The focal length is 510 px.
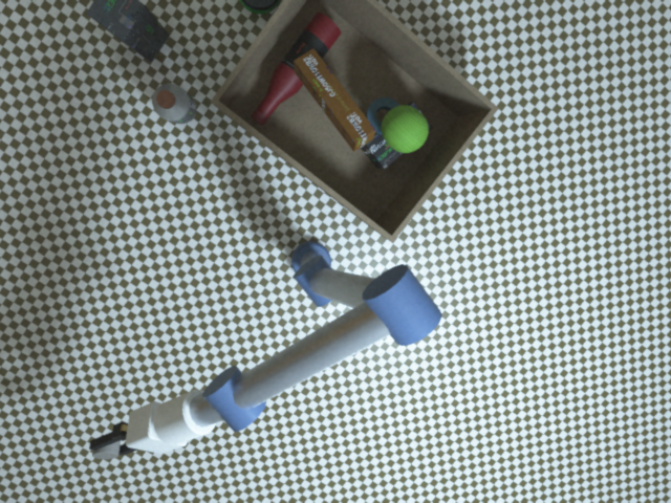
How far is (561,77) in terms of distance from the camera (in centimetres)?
109.0

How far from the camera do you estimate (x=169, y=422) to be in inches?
29.55

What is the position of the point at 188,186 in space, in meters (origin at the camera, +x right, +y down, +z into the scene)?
(-0.300, -0.133, 1.035)

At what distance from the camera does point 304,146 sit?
1.047 metres

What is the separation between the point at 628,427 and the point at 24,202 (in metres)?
1.444

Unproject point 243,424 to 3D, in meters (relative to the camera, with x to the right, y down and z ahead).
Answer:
(-0.128, 0.242, 0.710)

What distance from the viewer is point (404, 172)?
1082 millimetres

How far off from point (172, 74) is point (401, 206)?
20.33 inches

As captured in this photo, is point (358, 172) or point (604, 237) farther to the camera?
point (604, 237)

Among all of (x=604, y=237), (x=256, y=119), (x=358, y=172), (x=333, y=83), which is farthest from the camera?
(x=604, y=237)

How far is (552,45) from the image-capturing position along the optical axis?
1.076 m

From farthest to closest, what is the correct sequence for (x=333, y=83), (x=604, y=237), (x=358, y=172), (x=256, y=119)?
(x=604, y=237) > (x=358, y=172) > (x=256, y=119) > (x=333, y=83)

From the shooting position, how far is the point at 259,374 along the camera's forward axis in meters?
0.677

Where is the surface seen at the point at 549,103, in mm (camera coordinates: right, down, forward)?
(449, -311, 1097)

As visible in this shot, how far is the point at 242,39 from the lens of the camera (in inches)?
39.33

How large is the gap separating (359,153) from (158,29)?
0.442m

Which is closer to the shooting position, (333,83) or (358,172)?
(333,83)

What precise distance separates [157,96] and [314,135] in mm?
319

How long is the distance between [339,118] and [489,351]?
0.637 m

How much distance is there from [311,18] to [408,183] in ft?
1.241

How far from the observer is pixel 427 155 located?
1082mm

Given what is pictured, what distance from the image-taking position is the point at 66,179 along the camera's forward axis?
1.004 metres
